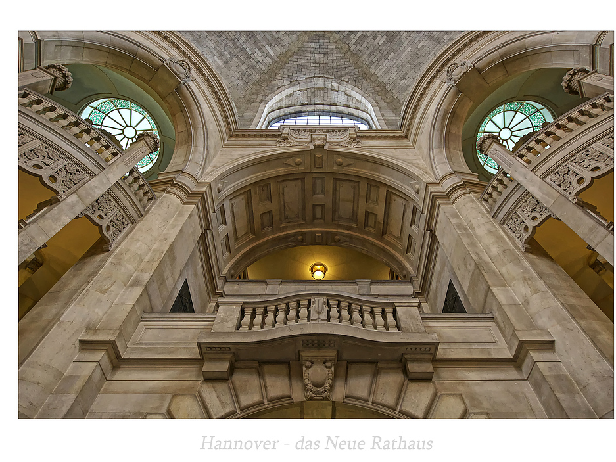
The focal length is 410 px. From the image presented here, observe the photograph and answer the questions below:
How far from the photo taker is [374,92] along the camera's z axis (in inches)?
700

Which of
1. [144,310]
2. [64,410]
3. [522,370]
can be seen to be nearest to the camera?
[64,410]

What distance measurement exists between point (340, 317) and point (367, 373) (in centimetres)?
104

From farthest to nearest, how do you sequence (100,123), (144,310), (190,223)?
1. (100,123)
2. (190,223)
3. (144,310)

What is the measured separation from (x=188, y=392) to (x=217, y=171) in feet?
20.4

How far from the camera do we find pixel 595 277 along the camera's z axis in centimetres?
903

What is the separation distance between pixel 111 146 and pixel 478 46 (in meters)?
9.39

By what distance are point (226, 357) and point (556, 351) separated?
4612 millimetres

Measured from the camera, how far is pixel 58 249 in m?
9.01

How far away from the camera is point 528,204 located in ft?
24.4

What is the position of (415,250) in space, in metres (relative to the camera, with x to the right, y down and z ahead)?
(2.96, 0.54, 11.14)

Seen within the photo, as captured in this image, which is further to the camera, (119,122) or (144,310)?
(119,122)

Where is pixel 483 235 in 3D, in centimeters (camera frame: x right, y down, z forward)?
(339, 9, 778)

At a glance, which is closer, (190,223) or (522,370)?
(522,370)

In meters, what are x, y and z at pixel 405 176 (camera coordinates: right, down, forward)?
(2.62, -1.47, 10.88)

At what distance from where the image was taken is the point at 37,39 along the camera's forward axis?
7.81 meters

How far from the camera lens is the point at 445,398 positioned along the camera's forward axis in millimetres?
5513

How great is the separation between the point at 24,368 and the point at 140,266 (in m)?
2.53

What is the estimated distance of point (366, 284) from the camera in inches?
443

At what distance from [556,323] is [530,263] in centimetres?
145

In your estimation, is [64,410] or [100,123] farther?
[100,123]

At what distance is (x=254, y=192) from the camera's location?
12.1 m

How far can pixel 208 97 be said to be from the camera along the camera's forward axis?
11.6 metres
